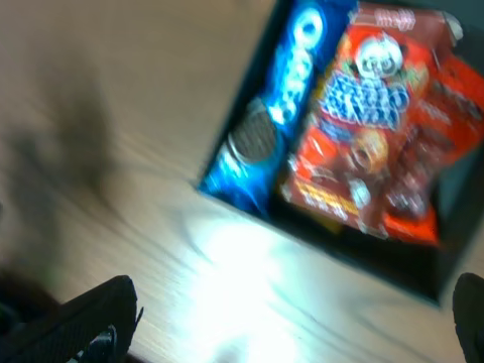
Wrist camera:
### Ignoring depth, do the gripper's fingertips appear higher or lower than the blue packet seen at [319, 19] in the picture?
Lower.

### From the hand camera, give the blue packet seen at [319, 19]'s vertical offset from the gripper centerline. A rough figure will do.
Up: 79 millimetres.

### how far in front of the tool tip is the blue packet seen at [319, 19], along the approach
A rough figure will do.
191 millimetres.

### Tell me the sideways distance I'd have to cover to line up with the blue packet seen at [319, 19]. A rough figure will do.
Right: 20 millimetres.

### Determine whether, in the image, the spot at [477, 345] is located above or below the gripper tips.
Below.

